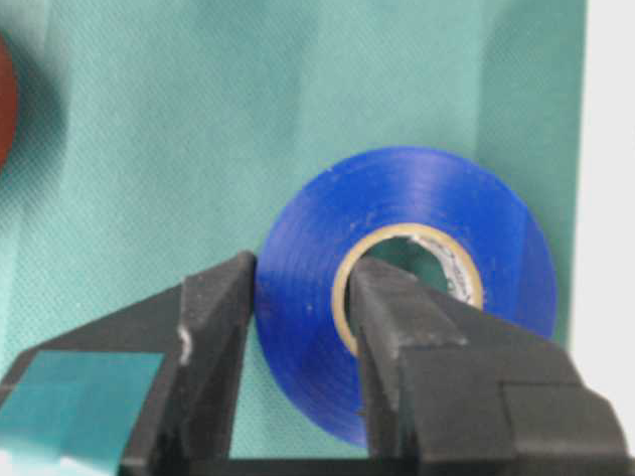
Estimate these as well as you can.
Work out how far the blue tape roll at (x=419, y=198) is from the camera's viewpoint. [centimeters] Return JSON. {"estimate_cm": 15.1}
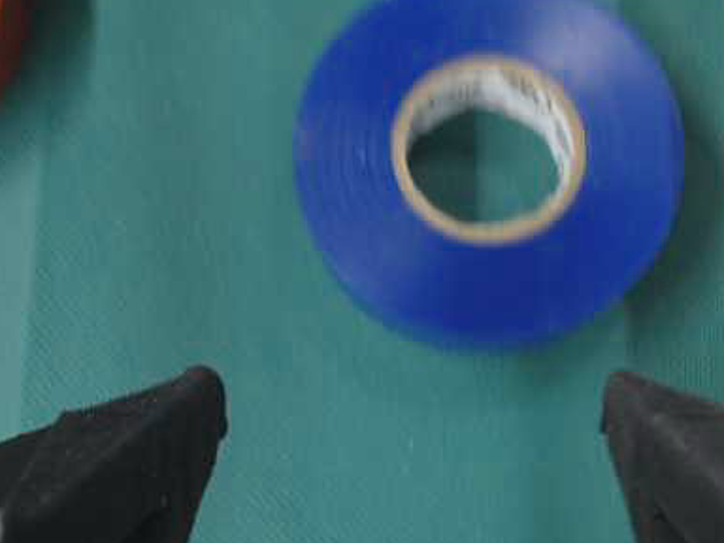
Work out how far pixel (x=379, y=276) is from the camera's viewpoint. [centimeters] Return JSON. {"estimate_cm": 22.9}
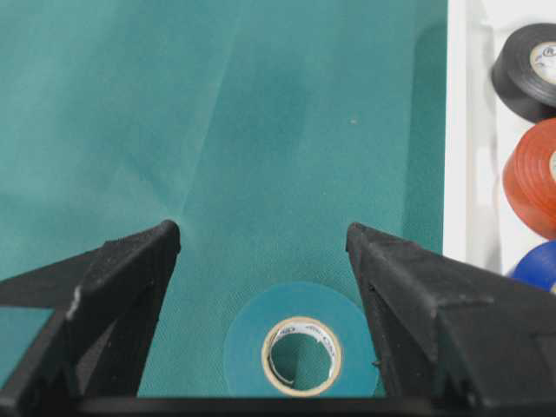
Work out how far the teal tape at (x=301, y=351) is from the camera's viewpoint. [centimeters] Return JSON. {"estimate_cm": 27.7}
